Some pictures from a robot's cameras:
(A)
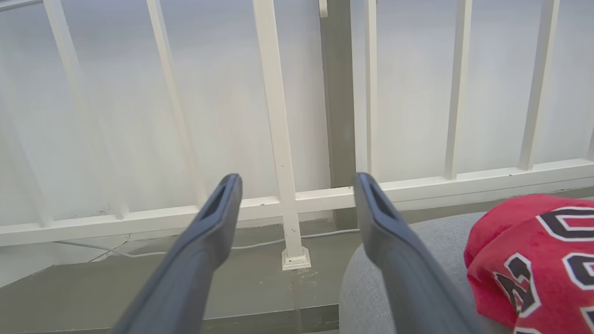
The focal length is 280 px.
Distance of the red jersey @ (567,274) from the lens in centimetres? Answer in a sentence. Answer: The range from the camera to the red jersey @ (567,274) is 14.1 cm.
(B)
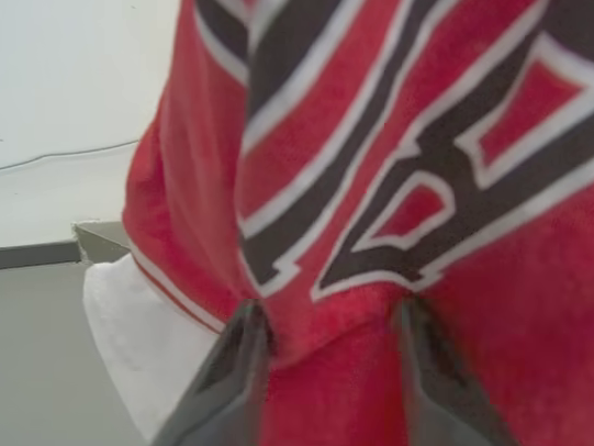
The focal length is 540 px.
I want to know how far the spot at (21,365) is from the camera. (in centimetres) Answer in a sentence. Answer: The spot at (21,365) is at a depth of 79.7 cm.
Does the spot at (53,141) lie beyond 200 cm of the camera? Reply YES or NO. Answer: NO
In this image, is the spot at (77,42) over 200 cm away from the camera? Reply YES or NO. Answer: NO
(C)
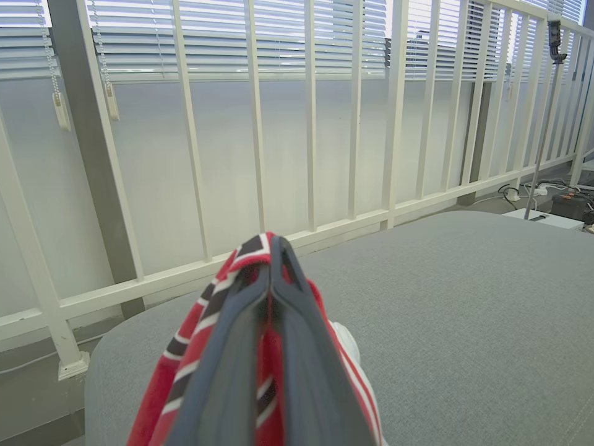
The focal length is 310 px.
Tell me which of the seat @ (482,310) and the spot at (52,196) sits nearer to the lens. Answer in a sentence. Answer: Of the seat @ (482,310) and the spot at (52,196), the camera is closer to the seat @ (482,310).
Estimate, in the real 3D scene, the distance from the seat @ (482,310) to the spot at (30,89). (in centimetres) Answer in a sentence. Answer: The distance from the seat @ (482,310) to the spot at (30,89) is 103.4 cm.
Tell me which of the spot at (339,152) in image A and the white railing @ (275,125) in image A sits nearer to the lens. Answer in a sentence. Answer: Out of the spot at (339,152) in image A and the white railing @ (275,125) in image A, closest to the camera is the white railing @ (275,125) in image A.
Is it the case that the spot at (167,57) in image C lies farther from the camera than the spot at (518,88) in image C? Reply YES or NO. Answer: NO
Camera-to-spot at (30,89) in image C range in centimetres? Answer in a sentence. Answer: The camera is separated from the spot at (30,89) in image C by 65.7 cm.
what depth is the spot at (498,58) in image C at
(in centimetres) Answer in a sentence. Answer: The camera is separated from the spot at (498,58) in image C by 143.3 cm.
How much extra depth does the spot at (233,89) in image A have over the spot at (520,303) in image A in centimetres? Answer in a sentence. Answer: The front-to-back separation from the spot at (520,303) in image A back to the spot at (233,89) in image A is 60.7 cm.
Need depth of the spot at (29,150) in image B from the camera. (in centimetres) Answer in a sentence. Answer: From where the picture was taken, the spot at (29,150) in image B is about 95.3 cm away.
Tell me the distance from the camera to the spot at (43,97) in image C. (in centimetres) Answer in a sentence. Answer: The z-distance from the camera to the spot at (43,97) in image C is 67.9 cm.
